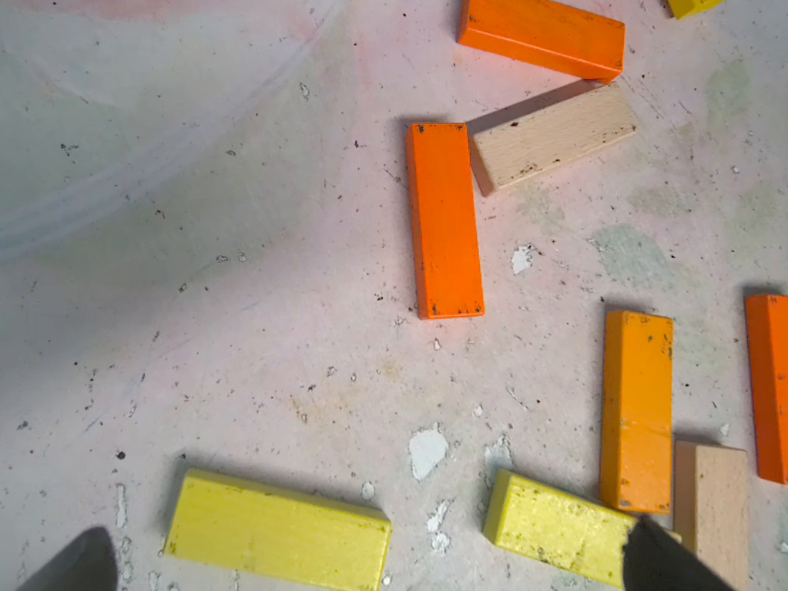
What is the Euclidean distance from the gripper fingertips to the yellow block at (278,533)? The yellow block at (278,533) is located 13.9 cm from the end effector's fingertips.
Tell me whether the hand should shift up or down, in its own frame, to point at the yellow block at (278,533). To aim directly at the yellow block at (278,533), the end effector must shift, in its own frame, down.
